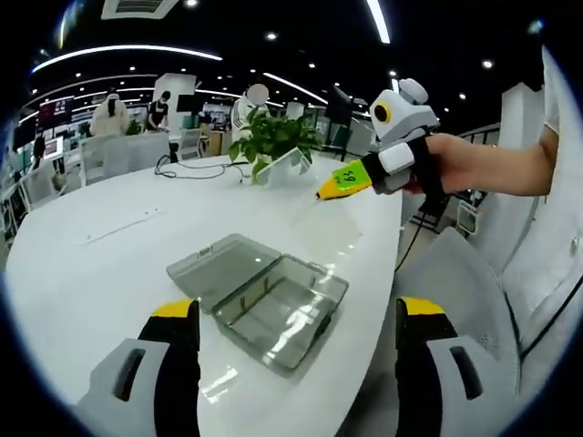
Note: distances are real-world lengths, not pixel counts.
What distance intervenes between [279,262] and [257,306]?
0.254ft

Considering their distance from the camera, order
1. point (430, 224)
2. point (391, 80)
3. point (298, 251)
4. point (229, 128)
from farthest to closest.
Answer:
1. point (229, 128)
2. point (391, 80)
3. point (430, 224)
4. point (298, 251)

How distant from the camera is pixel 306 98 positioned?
5.10m

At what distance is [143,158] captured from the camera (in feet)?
2.70

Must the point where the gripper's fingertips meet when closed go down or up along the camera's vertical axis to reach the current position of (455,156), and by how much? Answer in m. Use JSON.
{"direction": "up", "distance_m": 0.127}

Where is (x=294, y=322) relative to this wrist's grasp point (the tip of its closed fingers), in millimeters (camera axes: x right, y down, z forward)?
(-5, 88, 124)

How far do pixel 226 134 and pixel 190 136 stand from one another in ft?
6.54

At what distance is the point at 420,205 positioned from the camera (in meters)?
0.94

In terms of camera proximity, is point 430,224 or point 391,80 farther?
point 391,80

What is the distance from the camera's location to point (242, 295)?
234mm

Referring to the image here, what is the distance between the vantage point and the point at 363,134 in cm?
500.3

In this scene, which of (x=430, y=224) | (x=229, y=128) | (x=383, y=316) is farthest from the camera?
(x=229, y=128)

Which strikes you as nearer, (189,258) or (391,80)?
(189,258)

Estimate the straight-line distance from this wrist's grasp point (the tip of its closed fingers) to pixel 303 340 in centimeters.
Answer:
14.2

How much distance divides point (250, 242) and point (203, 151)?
331.0 cm

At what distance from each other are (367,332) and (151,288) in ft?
1.12

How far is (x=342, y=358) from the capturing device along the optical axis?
0.19 metres

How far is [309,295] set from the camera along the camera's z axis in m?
0.29

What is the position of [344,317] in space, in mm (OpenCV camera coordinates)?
(74, 152, 258)

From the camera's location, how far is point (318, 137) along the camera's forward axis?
69.9cm

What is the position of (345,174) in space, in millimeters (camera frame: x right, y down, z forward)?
(43, -38, 160)

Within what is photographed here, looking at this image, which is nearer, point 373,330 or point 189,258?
point 373,330

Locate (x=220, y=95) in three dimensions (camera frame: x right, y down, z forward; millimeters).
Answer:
(-2200, -3585, 4479)

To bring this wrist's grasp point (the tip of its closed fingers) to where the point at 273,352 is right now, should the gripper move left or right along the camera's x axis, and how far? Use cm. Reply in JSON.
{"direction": "left", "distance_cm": 3.1}

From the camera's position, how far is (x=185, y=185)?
64.4 centimetres

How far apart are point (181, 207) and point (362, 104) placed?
5.65m

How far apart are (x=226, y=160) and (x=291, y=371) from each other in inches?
45.61
